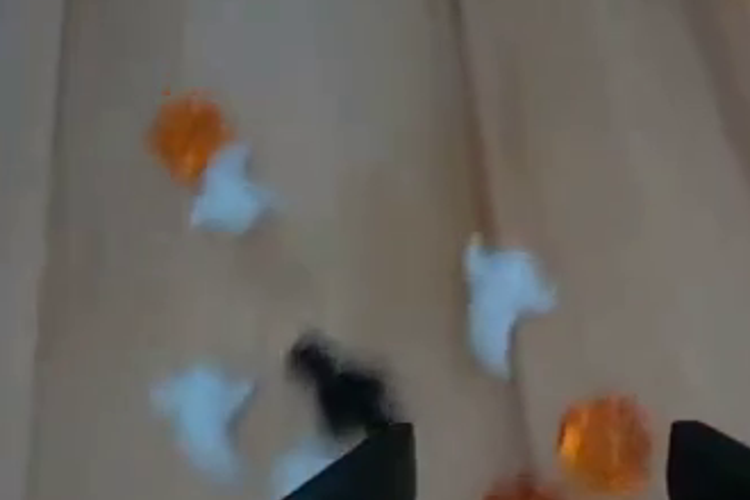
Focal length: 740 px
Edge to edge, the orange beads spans 2.2 centimetres.
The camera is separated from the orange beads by 17.2 centimetres.
